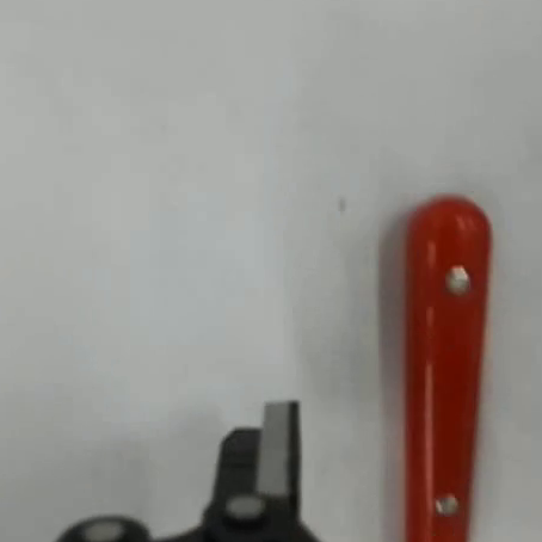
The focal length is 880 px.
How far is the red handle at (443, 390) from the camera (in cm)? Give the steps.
True size ~ 1.5 cm
Edges: (406, 389), (479, 391)
Size in pixels = sqrt((479 - 406)**2 + (391 - 389)**2) = 73 px
Distance = focal length * true size / size in pixels = 880 * 1.5 / 73 = 18.1 cm
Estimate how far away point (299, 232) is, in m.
0.18
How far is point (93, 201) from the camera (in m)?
0.17
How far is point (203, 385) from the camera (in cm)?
18.6
